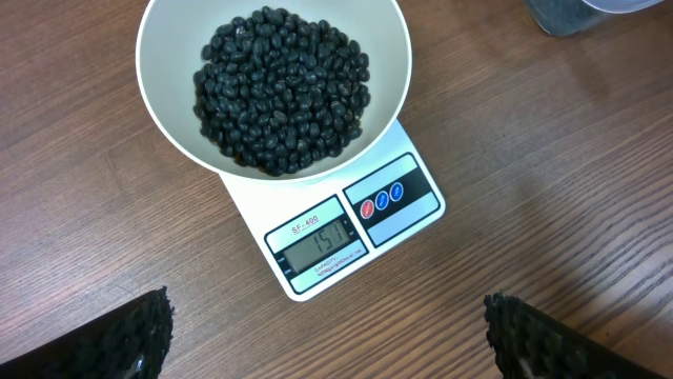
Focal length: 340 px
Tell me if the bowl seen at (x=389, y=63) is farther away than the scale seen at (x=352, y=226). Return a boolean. false
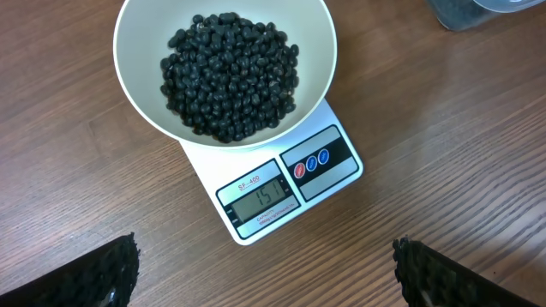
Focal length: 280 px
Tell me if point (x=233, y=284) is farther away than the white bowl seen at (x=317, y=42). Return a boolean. true
